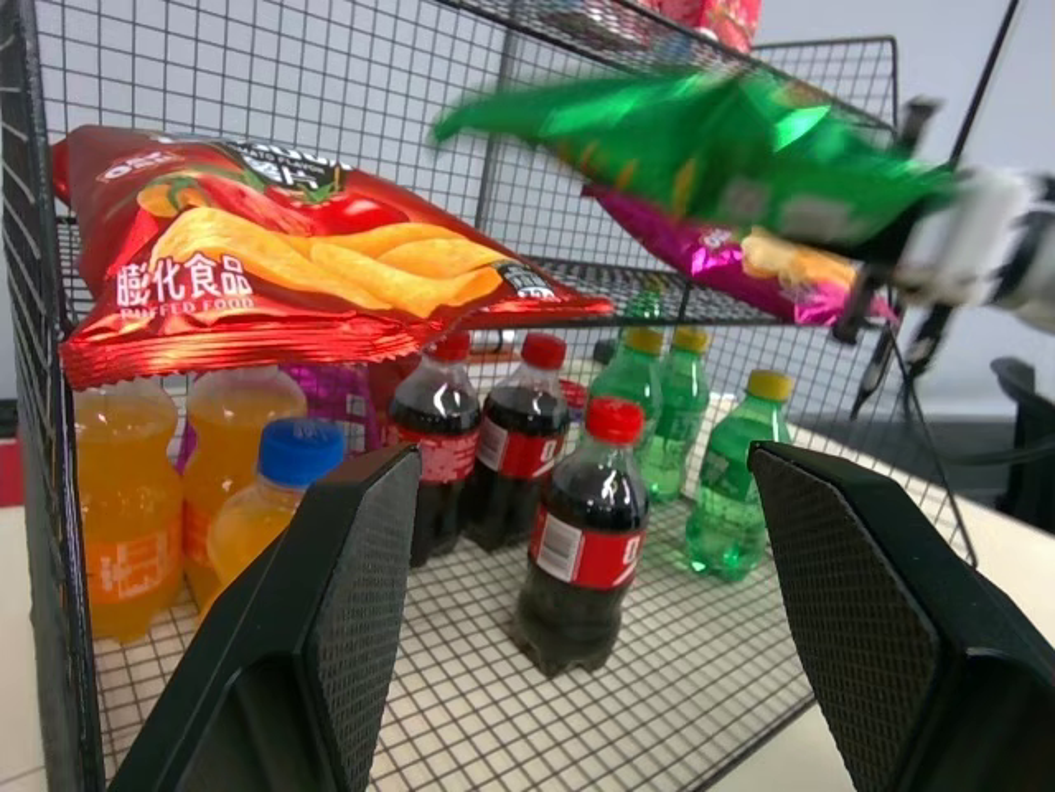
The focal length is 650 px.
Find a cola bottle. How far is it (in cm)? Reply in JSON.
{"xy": [587, 537], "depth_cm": 32.4}
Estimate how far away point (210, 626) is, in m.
0.061
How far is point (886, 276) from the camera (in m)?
0.282
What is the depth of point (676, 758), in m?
0.315
